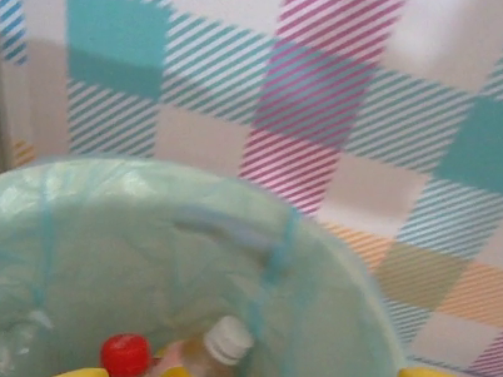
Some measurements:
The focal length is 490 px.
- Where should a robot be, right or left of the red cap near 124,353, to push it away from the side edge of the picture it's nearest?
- left
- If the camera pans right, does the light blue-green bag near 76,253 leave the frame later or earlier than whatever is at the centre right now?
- earlier
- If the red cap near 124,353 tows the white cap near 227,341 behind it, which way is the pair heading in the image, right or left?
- left
